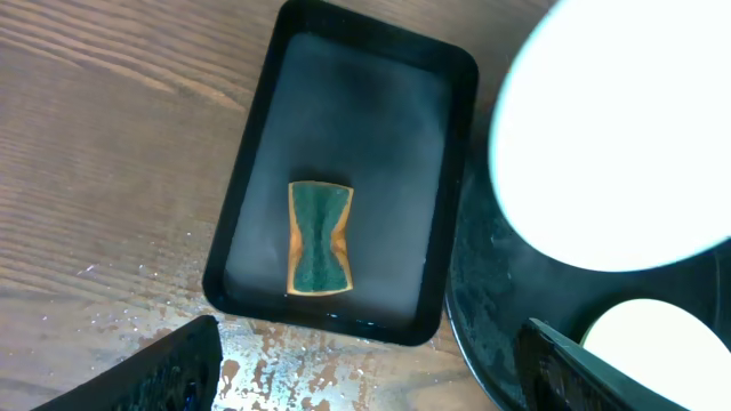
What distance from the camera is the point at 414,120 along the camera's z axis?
366 mm

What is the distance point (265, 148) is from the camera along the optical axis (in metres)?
0.331

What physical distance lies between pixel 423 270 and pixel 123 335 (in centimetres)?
25.2

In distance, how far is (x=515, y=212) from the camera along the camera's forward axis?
0.719 feet

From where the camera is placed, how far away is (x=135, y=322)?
0.290 m

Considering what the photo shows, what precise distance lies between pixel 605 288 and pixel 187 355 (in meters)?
0.419

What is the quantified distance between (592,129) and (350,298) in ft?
0.735

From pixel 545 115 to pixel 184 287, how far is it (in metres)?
0.290

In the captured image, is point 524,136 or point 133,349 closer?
point 524,136

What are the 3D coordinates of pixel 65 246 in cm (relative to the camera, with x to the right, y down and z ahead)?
(-23.7, 3.1, 28.8)

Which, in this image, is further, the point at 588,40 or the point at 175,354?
the point at 588,40

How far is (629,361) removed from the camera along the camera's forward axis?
0.370m

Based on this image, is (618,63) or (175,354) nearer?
(175,354)

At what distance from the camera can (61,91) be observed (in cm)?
30.3

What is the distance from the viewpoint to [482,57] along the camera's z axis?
0.395 m

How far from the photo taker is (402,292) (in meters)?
0.339

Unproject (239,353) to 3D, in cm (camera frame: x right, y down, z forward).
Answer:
(-10.5, 12.1, 30.3)

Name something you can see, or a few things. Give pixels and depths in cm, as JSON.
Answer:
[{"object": "sponge", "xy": [318, 239], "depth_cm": 30.2}]
